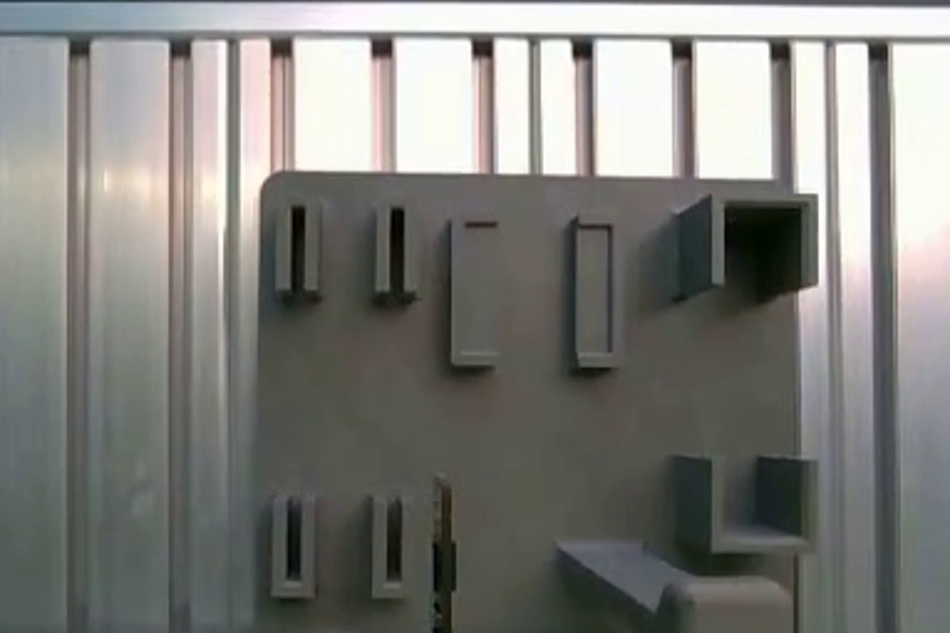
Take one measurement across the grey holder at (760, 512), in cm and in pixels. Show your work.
Physical span ≈ 4.7 cm
Edges: (675, 506), (812, 506)
Span in the image = 812 - 675 = 137 px
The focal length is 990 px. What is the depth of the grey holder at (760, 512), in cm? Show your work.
Distance = focal length * physical span / span in the image = 990 * 4.7 / 137 = 34.0 cm
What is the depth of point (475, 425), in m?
0.38
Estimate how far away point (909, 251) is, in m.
0.39
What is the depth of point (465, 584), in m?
0.38
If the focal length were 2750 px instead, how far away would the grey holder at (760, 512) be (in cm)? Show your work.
Distance = focal length * physical span / span in the image = 2750 * 4.7 / 137 = 94.3 cm
